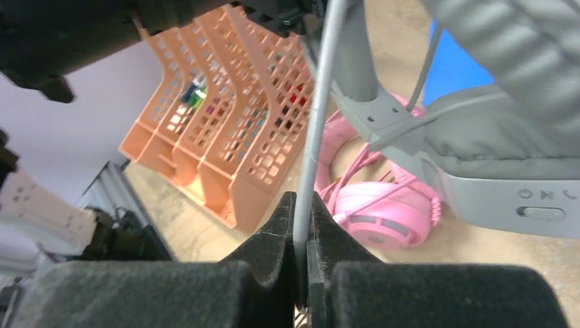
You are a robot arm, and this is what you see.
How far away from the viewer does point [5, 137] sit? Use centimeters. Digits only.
37
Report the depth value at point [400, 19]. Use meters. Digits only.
0.56
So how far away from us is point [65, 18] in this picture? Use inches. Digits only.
5
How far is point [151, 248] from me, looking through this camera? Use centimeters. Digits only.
66
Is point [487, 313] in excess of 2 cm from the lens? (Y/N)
Y
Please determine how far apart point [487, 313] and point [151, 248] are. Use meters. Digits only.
0.69
